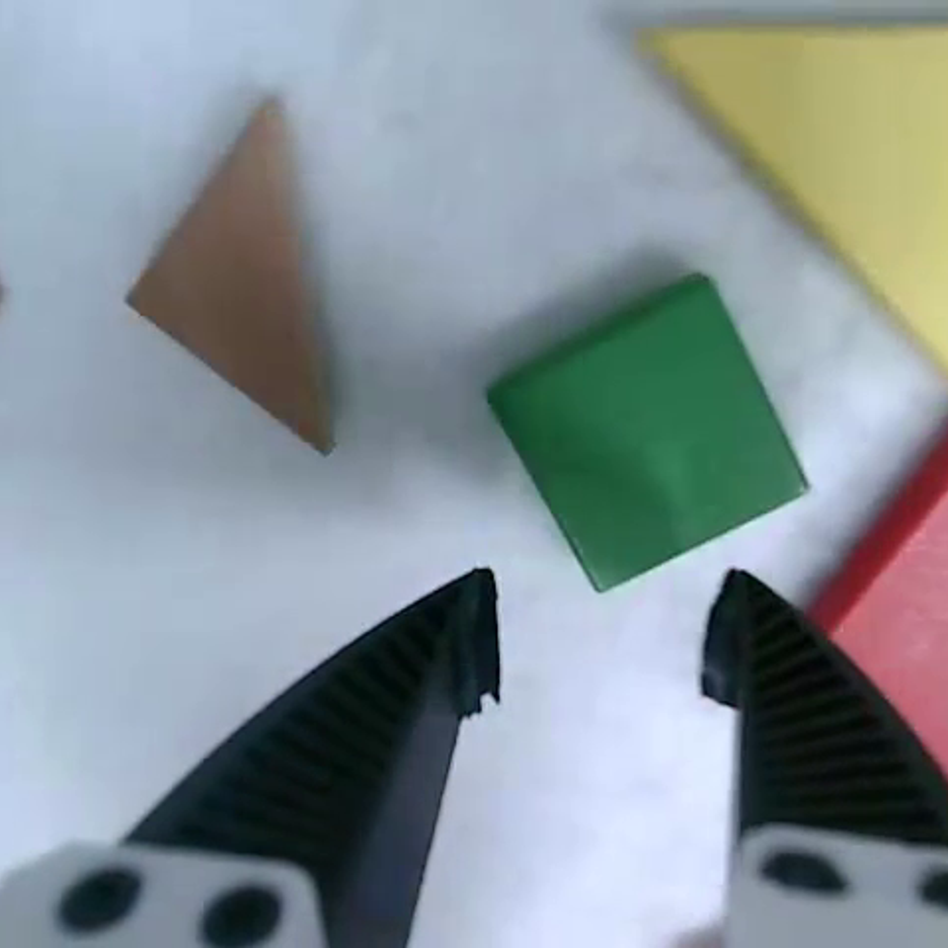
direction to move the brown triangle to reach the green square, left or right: right
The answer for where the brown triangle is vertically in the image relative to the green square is up.
